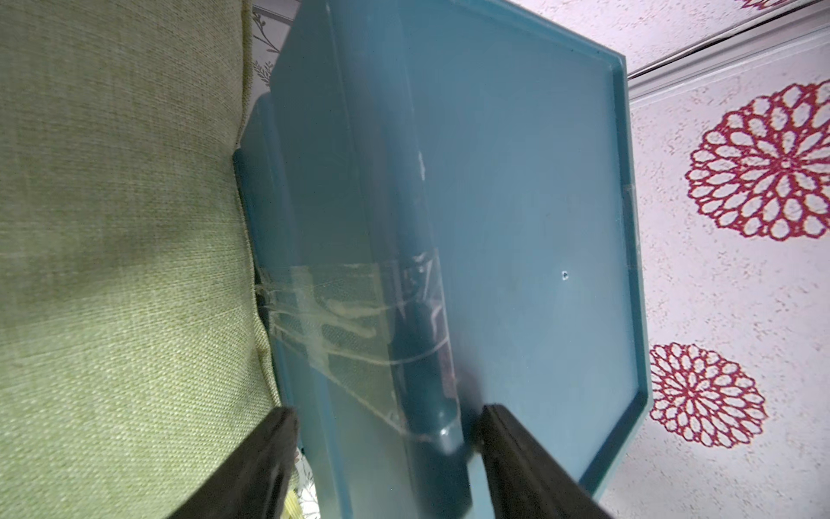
Input: In this wrist-cam shot, is the green cushion seen at (136, 375) on the left or the right side of the fingers? Return JSON.
Output: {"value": "left"}
Input: How far to go forward till I'm level with the green cushion seen at (136, 375)? In millimetres, please. Return JSON.
Output: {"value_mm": 26}
